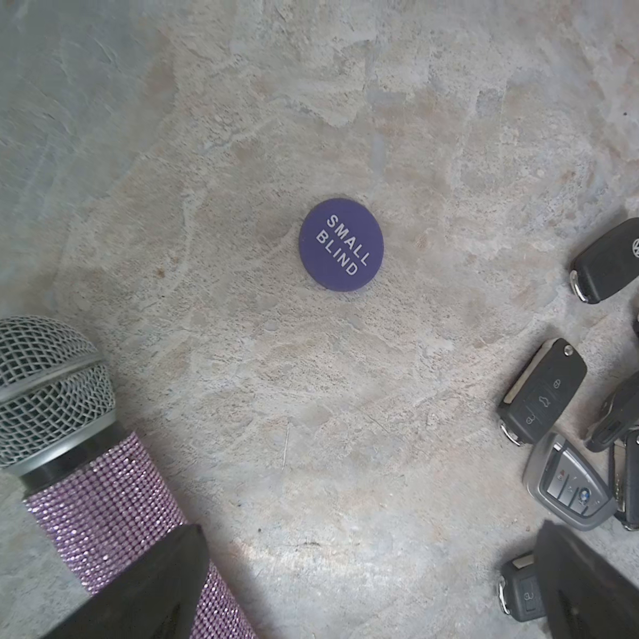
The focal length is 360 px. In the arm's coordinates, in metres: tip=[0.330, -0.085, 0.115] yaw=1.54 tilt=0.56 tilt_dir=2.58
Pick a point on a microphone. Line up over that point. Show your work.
Microphone: pixel (25, 398)
Going straight down, the gripper lands at: (315, 434)
Gap right in the picture: about -0.106 m
Gap up in the picture: about 0.030 m
Picture right, in the arm's axes = (cos(yaw), sin(yaw)) = (cos(1.54), sin(1.54)) = (0.031, 1.000)
Picture up, in the arm's axes = (-sin(yaw), cos(yaw)) = (-1.000, 0.031)
Move = gap right * picture right + gap up * picture up = -0.106 * (0.031, 1.000) + 0.030 * (-1.000, 0.031) = (-0.033, -0.105) m
New position = tip + move = (0.330, -0.085) + (-0.033, -0.105) = (0.297, -0.190) m
Length of the move = sqrt((-0.033)^2 + (-0.105)^2) = 0.110 m
Lined up before moving (within 0.02 m)? 0.110 >= 0.02, so no
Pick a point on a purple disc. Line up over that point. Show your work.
Purple disc: pixel (341, 234)
Going straight down, the gripper lands at: (315, 434)
Gap right in the picture: about 0.013 m
Gap up in the picture: about 0.101 m
Picture right, in the arm's axes = (cos(yaw), sin(yaw)) = (cos(1.54), sin(1.54)) = (0.031, 1.000)
Picture up, in the arm's axes = (-sin(yaw), cos(yaw)) = (-1.000, 0.031)
Move = gap right * picture right + gap up * picture up = 0.013 * (0.031, 1.000) + 0.101 * (-1.000, 0.031) = (-0.101, 0.016) m
New position = tip + move = (0.330, -0.085) + (-0.101, 0.016) = (0.229, -0.069) m
Length of the move = sqrt((-0.101)^2 + 0.016^2) = 0.102 m
Lined up before moving (within 0.02 m)? 0.102 >= 0.02, so no
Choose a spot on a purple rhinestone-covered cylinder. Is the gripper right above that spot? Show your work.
Purple rhinestone-covered cylinder: pixel (110, 509)
Going straight down, the gripper lands at: (315, 434)
Gap right in the picture: about -0.083 m
Gap up in the picture: about -0.012 m
Picture right, in the arm's axes = (cos(yaw), sin(yaw)) = (cos(1.54), sin(1.54)) = (0.031, 1.000)
Picture up, in the arm's axes = (-sin(yaw), cos(yaw)) = (-1.000, 0.031)
Move = gap right * picture right + gap up * picture up = -0.083 * (0.031, 1.000) + (-0.012) * (-1.000, 0.031) = (0.009, -0.083) m
New position = tip + move = (0.330, -0.085) + (0.009, -0.083) = (0.339, -0.168) m
Length of the move = sqrt(0.009^2 + (-0.083)^2) = 0.083 m
Lined up (within 0.02 m)? 0.083 >= 0.02, so no
